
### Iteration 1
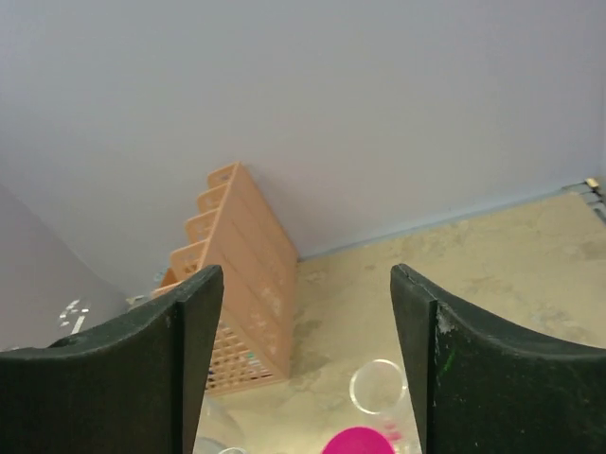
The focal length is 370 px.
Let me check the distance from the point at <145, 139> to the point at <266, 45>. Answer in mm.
313
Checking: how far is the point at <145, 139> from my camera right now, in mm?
736

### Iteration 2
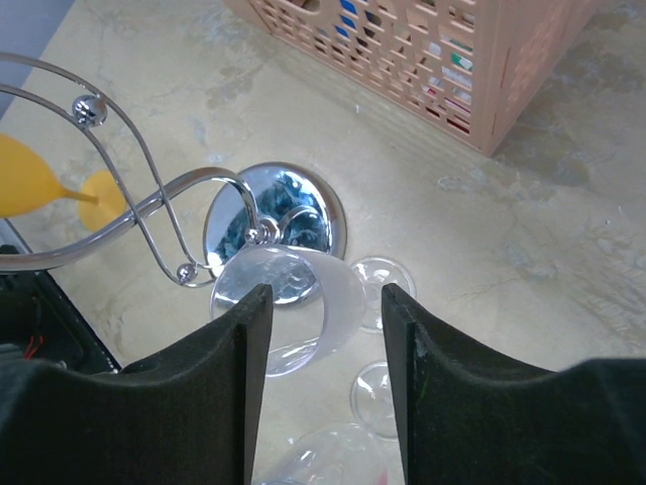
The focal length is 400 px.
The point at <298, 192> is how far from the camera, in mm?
365
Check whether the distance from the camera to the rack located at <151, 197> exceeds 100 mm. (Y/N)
Y
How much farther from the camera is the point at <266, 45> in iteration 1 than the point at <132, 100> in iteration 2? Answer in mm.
136
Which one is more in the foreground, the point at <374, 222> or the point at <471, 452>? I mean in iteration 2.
point at <471, 452>

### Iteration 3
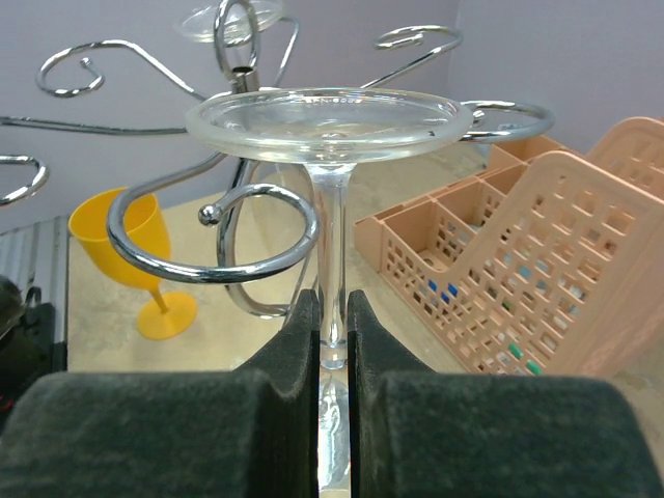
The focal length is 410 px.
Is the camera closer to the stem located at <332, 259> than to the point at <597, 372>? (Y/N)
Y
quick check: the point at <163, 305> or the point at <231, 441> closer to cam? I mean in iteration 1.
point at <163, 305>
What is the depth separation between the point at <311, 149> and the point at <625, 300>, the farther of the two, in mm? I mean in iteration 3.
165
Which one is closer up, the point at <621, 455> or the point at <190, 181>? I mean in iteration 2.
point at <621, 455>
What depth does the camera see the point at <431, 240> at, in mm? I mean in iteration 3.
547
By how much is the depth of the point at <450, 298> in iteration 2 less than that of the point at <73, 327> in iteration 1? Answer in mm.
582
